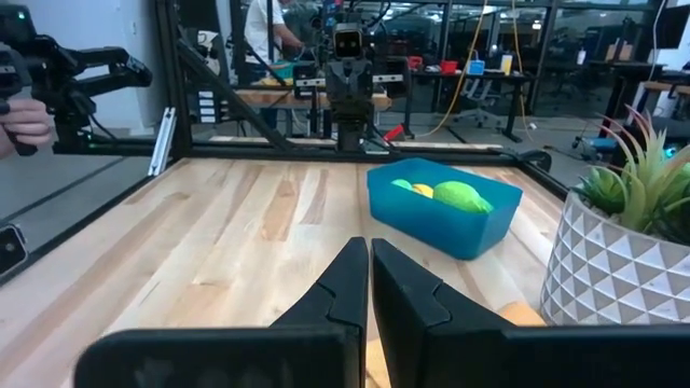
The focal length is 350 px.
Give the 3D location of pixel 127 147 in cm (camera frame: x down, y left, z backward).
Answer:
(-10.2, 47.4, -76.5)

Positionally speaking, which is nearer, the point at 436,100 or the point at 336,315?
the point at 336,315

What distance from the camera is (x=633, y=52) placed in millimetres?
3538

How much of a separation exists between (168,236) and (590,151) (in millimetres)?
4451

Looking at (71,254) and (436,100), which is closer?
(71,254)

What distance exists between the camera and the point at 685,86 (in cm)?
294.6

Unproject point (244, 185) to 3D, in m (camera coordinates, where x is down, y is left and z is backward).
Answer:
(-0.013, 0.177, -0.627)

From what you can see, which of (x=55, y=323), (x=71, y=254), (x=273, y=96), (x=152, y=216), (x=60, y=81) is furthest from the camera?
(x=273, y=96)

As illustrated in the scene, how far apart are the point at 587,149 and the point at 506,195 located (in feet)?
13.67

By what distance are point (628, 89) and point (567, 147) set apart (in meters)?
0.81

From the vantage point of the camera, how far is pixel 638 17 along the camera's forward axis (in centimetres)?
351.0

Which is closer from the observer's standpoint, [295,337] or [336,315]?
[295,337]

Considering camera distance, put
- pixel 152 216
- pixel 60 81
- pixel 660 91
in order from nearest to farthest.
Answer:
pixel 152 216 < pixel 60 81 < pixel 660 91

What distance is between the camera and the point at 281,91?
5.952ft

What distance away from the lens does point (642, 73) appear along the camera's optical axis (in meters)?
3.43

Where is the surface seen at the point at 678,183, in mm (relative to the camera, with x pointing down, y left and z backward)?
(-7, -231, -239)

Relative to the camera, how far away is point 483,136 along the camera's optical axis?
4338mm

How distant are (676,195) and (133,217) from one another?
23.33 inches

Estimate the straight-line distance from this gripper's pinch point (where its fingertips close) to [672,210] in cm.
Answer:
25.5

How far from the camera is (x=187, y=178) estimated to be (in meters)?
0.65

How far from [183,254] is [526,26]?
186.98 inches

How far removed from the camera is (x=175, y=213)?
51.5 centimetres

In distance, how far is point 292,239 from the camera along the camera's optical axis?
1.503ft

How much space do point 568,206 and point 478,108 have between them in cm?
482.4

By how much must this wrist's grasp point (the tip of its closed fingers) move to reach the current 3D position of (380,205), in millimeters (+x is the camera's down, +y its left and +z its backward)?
(-2, -42, -391)

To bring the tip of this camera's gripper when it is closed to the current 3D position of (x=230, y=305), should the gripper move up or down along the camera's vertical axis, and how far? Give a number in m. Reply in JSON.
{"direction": "down", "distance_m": 0.091}

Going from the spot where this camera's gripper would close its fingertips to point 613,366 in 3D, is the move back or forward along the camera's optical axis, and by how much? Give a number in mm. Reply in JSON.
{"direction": "back", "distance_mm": 73}
